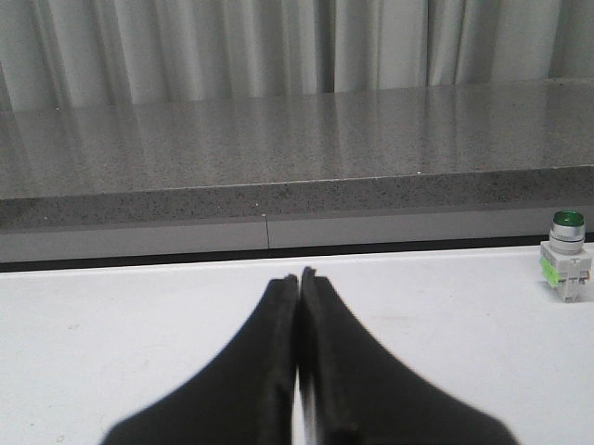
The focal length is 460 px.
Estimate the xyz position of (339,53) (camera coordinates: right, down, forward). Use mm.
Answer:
(91, -331, 1010)

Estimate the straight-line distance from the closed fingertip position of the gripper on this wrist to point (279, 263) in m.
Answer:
0.417

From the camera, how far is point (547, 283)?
1.505 ft

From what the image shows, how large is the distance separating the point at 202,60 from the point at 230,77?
0.242 feet

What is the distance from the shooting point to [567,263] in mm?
410

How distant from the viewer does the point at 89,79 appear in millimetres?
1058

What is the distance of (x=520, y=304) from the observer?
42.9 cm

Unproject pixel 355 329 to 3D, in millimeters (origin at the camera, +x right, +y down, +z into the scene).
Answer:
(11, 23, 85)

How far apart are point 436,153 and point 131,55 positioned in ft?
2.467

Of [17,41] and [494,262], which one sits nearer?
[494,262]

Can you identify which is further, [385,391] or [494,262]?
[494,262]

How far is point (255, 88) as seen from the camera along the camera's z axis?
1.041 metres

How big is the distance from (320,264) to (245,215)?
0.103 meters

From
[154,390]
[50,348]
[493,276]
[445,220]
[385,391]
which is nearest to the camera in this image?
[385,391]

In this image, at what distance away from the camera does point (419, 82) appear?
1.038 metres

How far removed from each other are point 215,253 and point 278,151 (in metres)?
0.165

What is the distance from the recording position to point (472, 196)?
50.0cm

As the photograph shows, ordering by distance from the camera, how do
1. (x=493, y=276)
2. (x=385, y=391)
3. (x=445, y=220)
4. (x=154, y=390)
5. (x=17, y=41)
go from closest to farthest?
(x=385, y=391)
(x=154, y=390)
(x=493, y=276)
(x=445, y=220)
(x=17, y=41)

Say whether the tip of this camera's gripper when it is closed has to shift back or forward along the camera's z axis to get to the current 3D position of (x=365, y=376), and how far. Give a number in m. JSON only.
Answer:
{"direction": "back", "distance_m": 0.048}

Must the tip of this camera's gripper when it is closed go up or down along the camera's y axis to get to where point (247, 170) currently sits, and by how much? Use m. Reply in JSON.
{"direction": "up", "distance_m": 0.074}

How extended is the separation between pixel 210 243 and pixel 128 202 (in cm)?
10.3

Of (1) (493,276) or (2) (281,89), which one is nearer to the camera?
(1) (493,276)

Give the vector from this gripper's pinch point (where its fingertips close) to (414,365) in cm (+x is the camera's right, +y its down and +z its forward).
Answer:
(9.4, 9.6, 25.2)

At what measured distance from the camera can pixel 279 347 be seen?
0.078m

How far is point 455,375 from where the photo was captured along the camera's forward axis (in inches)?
14.03

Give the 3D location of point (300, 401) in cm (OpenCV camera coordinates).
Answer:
(0.2, 14.7, 34.2)

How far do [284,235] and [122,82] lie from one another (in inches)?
28.79
